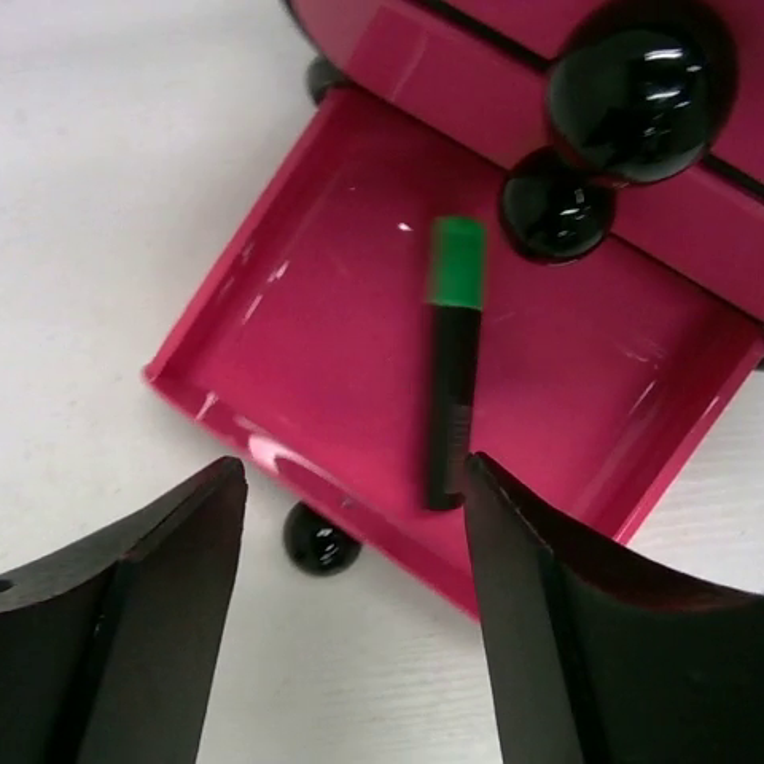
Before I go further, how long is the green cap located at <459, 265>?
Answer:
Along its longest axis, the green cap located at <459, 265> measures 1.2 inches.
how far apart the round black knob located at <643, 88> and the green cap located at <459, 265>
Answer:
distance from the round black knob located at <643, 88> to the green cap located at <459, 265> is roughly 4.8 inches
Let's figure out how wide the green cap located at <459, 265> is.
Answer:
A gripper closing on the green cap located at <459, 265> needs an opening of about 0.7 inches.
I want to know how far the round black knob located at <643, 88> is from the camera.
Answer:
The distance between the camera and the round black knob located at <643, 88> comes out to 3.8 inches.
In this picture, how far from the camera is the green cap located at <459, 265>?
Answer:
The distance between the camera and the green cap located at <459, 265> comes out to 8.6 inches.
